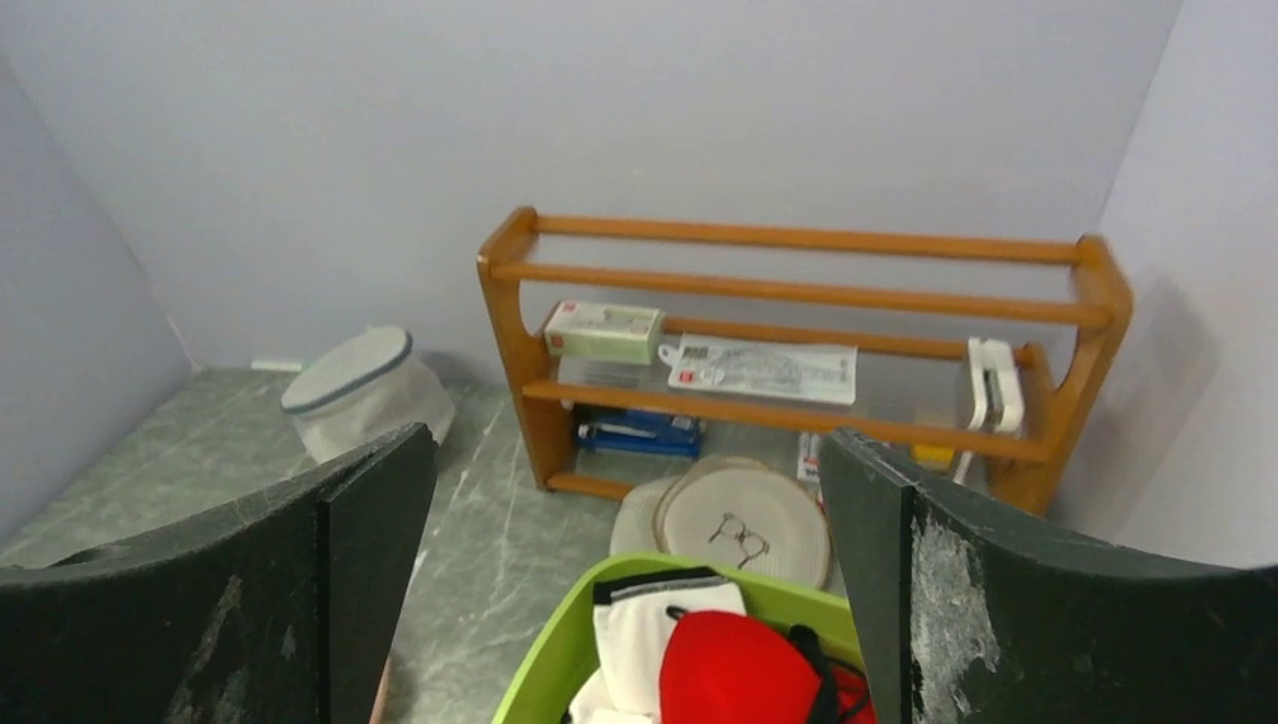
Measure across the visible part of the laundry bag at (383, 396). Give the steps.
True size ≈ 15.5 cm
Edge pixels: (305, 443), (429, 369)
Apparent size = √((429 - 305)² + (443 - 369)²) = 144 px
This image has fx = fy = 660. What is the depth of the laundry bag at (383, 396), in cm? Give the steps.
Distance from the camera = focal length · true size / apparent size = 660 · 15.5 / 144 = 71.0 cm
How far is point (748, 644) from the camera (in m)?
0.46
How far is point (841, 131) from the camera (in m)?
0.63
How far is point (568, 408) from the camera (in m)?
0.75
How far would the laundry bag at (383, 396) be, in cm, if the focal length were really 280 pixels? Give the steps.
Distance from the camera = focal length · true size / apparent size = 280 · 15.5 / 144 = 30.1 cm
